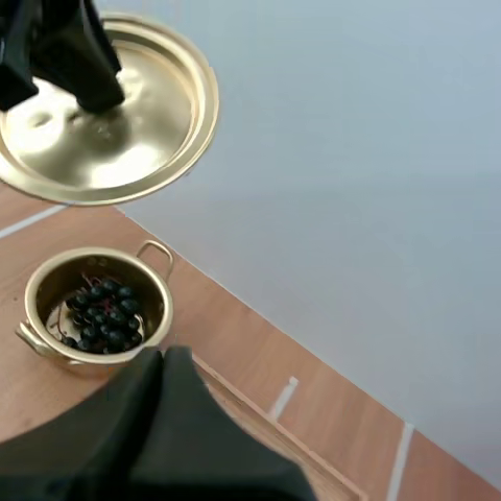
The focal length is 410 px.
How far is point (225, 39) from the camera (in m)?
0.448
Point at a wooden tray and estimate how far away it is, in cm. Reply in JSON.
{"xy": [330, 484], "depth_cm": 46.2}
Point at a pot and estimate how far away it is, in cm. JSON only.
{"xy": [61, 276], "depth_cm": 47.2}
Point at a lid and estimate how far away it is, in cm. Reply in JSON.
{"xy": [52, 150], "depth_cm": 26.8}
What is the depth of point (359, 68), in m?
0.393
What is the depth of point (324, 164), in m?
0.461
